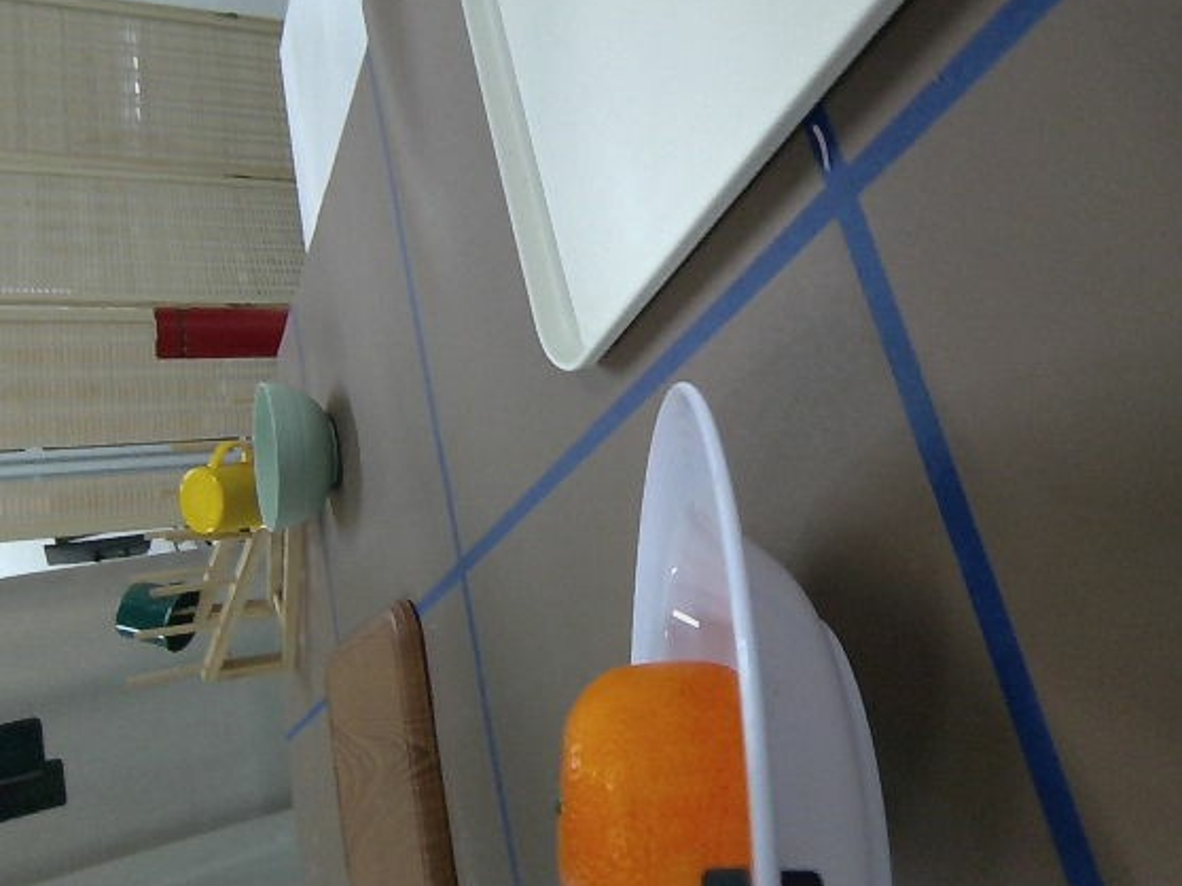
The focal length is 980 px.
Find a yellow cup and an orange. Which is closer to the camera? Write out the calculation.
Yellow cup: at (219, 501), depth ~ 96.1 cm
Orange: at (651, 755), depth ~ 18.8 cm
Depths: 18.8 < 96.1
Answer: orange
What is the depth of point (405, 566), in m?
0.70
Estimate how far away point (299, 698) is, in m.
1.14
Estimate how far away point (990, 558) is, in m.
0.24
